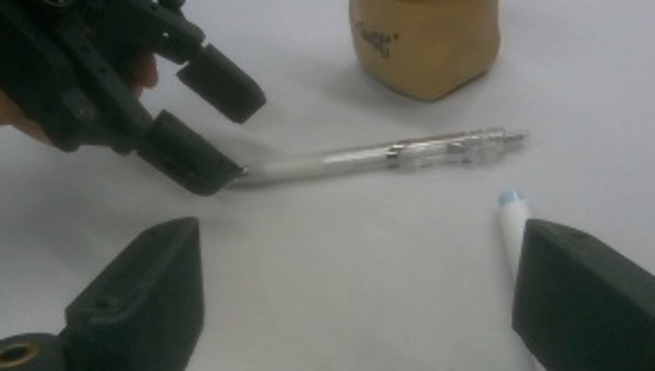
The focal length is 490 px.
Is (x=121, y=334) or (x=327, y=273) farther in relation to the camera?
(x=327, y=273)

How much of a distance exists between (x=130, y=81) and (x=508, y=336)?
203 millimetres

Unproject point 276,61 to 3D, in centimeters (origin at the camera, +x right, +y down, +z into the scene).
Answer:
(-3.5, -8.4, 33.5)

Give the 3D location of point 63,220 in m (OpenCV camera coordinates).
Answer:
(-0.141, 0.019, 0.255)

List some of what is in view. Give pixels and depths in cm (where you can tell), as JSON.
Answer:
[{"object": "white marker", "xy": [517, 238]}, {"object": "pen", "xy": [378, 155], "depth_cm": 23.9}]

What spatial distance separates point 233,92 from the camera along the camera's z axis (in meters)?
0.251

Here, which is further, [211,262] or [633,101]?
[633,101]

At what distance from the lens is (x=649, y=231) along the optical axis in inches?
7.48

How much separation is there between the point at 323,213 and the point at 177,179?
6.7 centimetres

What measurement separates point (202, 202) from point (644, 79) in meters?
0.235

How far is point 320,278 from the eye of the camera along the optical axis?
0.200 metres

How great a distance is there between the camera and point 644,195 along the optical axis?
20.3 centimetres

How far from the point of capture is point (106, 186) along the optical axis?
0.884ft

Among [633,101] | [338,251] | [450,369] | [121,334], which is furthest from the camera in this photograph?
[633,101]

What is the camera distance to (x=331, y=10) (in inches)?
14.70

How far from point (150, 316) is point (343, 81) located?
24.9 cm

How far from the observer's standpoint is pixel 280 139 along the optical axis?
27.1 centimetres

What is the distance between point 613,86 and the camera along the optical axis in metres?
0.256
